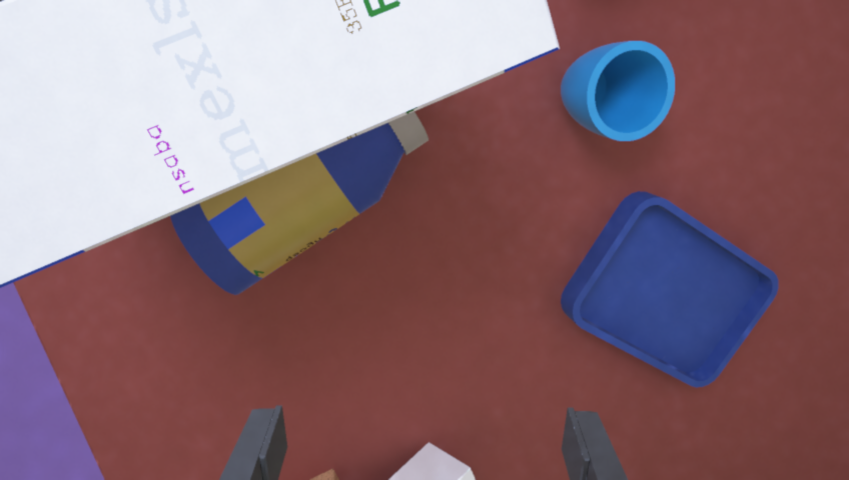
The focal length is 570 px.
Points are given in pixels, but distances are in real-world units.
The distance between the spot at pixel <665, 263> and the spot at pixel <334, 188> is 23.0 cm.
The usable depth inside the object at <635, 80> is 4.5 cm.
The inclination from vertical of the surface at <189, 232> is 55°.
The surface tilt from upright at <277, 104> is 90°.
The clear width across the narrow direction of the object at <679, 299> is 8.4 cm.
